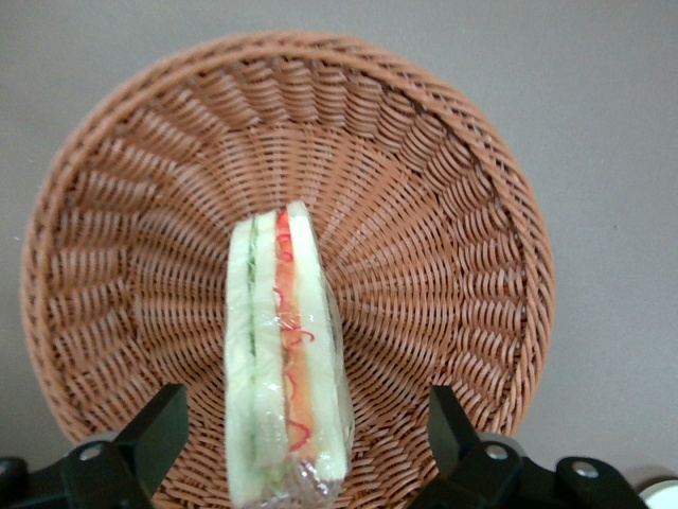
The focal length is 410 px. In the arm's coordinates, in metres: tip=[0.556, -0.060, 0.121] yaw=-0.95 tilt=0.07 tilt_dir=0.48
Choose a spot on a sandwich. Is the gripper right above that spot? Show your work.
Sandwich: at (284, 362)
Going straight down, the gripper lands at: (313, 378)
Error right in the picture ≈ -0.013 m
Error up in the picture ≈ 0.007 m
Picture right, in the arm's axes = (cos(yaw), sin(yaw)) = (cos(-0.95), sin(-0.95)) = (0.582, -0.813)
Picture up, in the arm's axes = (-sin(yaw), cos(yaw)) = (0.813, 0.582)
Move = error right × picture right + error up × picture up = -0.013 × (0.582, -0.813) + 0.007 × (0.813, 0.582) = (-0.002, 0.015) m
Goal = tip + move = (0.556, -0.060) + (-0.002, 0.015) = (0.554, -0.045) m
Length of the move = √((-0.002)² + 0.015²) = 0.015 m
Lined up (within 0.02 m)? 0.015 < 0.02, so yes
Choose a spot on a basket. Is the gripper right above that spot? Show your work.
Basket: at (445, 212)
Going straight down, the gripper lands at: (313, 378)
Error right in the picture ≈ 0.080 m
Error up in the picture ≈ 0.073 m
Picture right, in the arm's axes = (cos(yaw), sin(yaw)) = (cos(-0.95), sin(-0.95)) = (0.582, -0.813)
Picture up, in the arm's axes = (-sin(yaw), cos(yaw)) = (0.813, 0.582)
Move = error right × picture right + error up × picture up = 0.080 × (0.582, -0.813) + 0.073 × (0.813, 0.582) = (0.106, -0.023) m
Goal = tip + move = (0.556, -0.060) + (0.106, -0.023) = (0.662, -0.083) m
Length of the move = √(0.106² + (-0.023)²) = 0.108 m
Lined up (within 0.02 m)? 0.108 ≥ 0.02, so no
